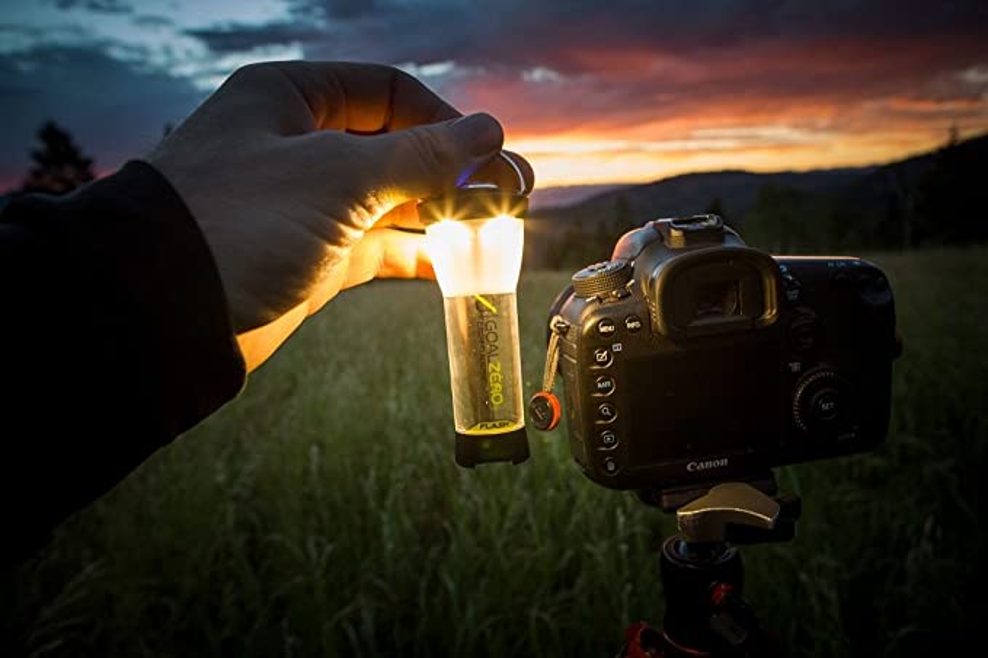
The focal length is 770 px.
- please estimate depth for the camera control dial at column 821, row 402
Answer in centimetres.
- Roughly 32.7 cm
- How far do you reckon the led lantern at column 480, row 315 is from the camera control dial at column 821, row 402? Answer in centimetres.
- Roughly 14.9 cm
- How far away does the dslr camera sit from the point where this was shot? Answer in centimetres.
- Roughly 31.9 cm
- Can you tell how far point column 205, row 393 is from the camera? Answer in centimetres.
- Roughly 29.8 cm
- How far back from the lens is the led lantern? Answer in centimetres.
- Roughly 32.9 cm
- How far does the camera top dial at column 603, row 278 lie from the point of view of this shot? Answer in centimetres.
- Roughly 32.3 cm
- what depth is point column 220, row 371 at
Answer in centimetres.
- Roughly 30.0 cm
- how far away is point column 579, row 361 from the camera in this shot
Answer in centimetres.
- Roughly 32.2 cm
